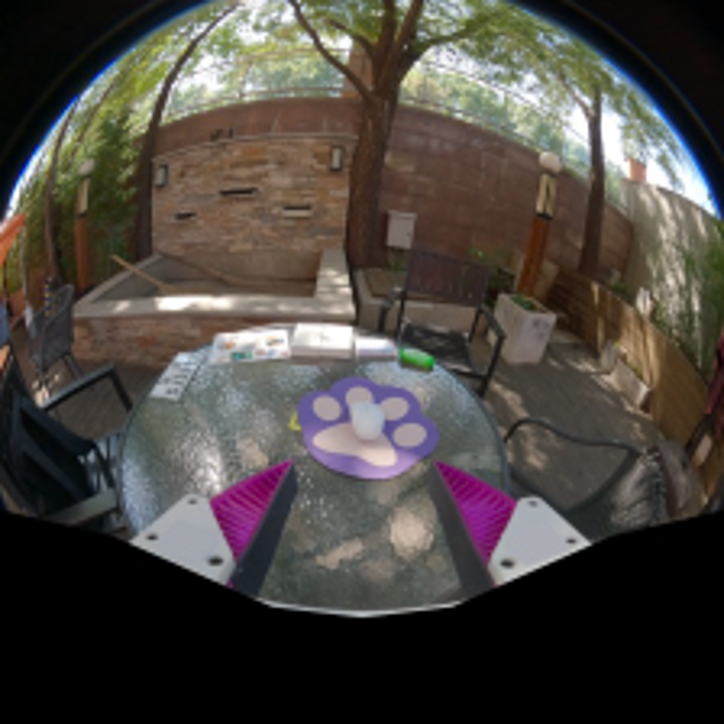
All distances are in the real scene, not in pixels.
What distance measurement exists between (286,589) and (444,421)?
1.409ft

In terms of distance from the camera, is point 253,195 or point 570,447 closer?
point 570,447

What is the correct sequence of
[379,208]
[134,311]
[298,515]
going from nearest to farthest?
1. [298,515]
2. [134,311]
3. [379,208]

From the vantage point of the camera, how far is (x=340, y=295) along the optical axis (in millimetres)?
1792

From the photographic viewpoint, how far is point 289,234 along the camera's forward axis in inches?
116.37

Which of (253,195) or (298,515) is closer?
(298,515)

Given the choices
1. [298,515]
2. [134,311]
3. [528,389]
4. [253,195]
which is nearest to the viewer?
[298,515]

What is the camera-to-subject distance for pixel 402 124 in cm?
245.9

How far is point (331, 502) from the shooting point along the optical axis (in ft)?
1.245

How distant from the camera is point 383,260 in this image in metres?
3.435

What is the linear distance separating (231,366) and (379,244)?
3.116 m

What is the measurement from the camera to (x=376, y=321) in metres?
2.488

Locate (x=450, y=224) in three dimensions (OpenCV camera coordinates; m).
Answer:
(1.157, -1.790, 3.278)

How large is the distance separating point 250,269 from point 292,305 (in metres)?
1.962

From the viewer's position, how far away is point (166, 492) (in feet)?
1.071

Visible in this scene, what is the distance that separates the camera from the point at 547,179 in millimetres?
1840

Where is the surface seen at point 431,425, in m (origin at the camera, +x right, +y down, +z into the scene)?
(0.135, 0.126, 0.536)

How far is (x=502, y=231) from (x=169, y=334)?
407.3 cm

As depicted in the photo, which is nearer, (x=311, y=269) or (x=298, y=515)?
(x=298, y=515)

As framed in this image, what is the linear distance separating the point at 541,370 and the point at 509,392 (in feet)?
2.275

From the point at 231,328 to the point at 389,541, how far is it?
1.522 meters

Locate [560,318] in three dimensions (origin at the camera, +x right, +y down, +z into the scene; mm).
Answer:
(2994, -646, 3465)

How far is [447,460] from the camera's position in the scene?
46.5 centimetres
